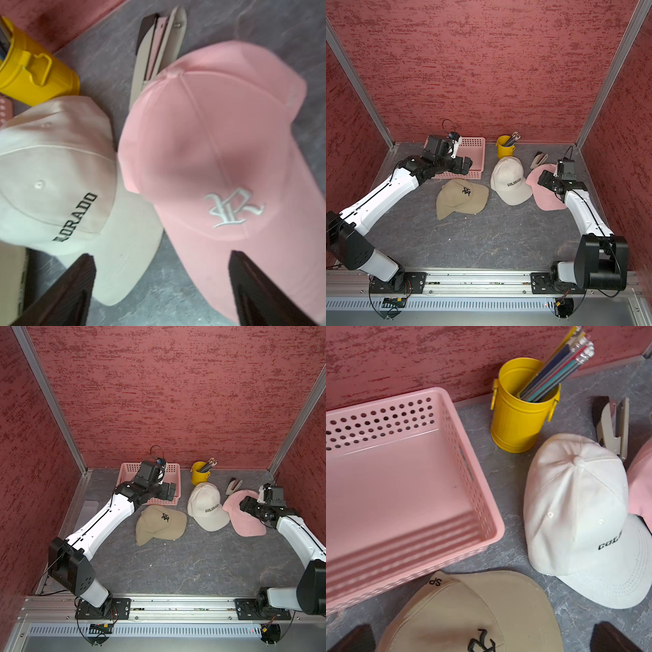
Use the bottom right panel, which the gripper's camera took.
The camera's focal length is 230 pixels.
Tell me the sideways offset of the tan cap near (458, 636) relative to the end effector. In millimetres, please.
26 millimetres left.
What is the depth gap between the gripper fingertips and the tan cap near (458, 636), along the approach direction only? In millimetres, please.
102 millimetres.
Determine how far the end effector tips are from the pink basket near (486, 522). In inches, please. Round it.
9 inches.
